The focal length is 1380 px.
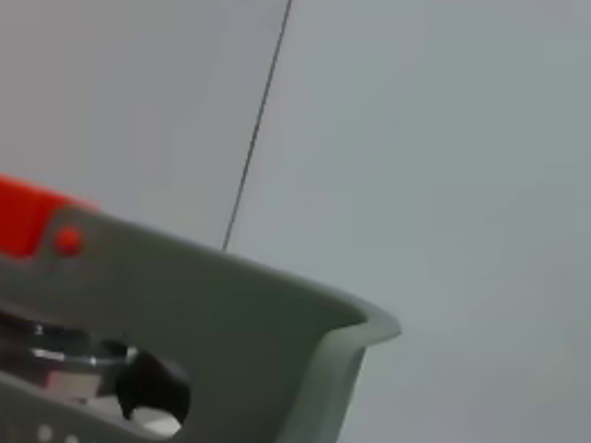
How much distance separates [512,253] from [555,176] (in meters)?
0.059

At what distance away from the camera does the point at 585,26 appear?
0.902 metres

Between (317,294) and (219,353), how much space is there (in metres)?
0.038

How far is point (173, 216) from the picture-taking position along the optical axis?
39.48 inches

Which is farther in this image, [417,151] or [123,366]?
[417,151]

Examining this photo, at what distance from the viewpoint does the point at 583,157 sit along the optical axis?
35.57 inches

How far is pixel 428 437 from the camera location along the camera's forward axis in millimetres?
941

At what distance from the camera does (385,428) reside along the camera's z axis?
3.126ft

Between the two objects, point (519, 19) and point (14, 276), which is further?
point (519, 19)

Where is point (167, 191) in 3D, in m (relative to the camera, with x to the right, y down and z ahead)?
(-0.091, -0.021, 1.004)

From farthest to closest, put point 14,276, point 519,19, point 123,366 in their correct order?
point 519,19
point 123,366
point 14,276

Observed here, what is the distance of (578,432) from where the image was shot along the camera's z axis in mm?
901

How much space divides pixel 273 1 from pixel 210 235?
16.9 centimetres

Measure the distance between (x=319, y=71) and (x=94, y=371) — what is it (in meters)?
0.433

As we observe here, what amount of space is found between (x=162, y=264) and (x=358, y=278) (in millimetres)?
536

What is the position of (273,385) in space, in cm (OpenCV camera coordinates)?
(-0.7, 4.9, 41.2)

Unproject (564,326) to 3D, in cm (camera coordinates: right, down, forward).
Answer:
(17.9, 6.9, 90.7)

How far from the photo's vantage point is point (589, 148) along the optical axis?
902 millimetres

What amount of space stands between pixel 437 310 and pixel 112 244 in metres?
0.524

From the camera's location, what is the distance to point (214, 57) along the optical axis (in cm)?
98.5

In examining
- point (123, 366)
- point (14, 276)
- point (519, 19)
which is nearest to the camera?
point (14, 276)

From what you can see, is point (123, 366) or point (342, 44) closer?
point (123, 366)

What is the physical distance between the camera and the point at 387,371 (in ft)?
3.130
